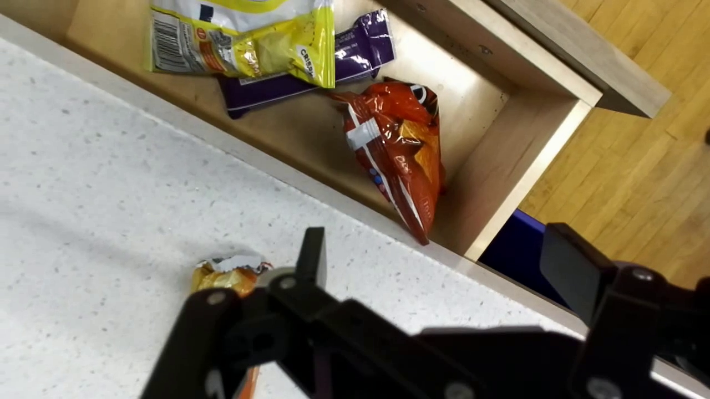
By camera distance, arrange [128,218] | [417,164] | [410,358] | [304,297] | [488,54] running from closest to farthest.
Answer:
[410,358] < [304,297] < [128,218] < [417,164] < [488,54]

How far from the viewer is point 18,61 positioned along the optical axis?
0.599 feet

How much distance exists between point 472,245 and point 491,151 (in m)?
0.098

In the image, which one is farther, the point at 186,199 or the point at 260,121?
the point at 260,121

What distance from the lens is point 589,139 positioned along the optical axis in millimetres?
1139

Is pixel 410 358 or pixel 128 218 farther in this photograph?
pixel 128 218

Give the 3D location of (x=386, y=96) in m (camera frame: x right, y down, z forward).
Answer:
(0.022, -0.079, 0.308)

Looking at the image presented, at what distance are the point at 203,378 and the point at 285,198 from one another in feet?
0.466

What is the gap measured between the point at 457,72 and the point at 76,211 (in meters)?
0.309

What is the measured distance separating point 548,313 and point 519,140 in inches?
5.32

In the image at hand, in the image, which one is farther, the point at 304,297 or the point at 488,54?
the point at 488,54

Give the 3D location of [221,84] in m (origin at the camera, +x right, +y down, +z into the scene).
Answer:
(-0.112, -0.095, 0.334)

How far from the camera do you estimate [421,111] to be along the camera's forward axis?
321 millimetres

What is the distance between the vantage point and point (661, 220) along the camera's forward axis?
1.247 m

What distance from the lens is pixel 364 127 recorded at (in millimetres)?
284

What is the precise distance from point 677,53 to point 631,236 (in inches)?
21.04

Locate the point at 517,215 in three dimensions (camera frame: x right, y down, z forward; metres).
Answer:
(0.277, 0.027, 0.704)

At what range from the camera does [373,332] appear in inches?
3.50

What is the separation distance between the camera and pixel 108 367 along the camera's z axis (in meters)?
0.242

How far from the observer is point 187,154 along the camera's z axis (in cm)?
20.6

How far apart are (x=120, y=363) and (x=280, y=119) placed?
216mm

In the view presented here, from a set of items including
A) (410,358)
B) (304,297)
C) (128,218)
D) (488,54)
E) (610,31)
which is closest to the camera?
(410,358)

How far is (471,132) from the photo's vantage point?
38.4 centimetres
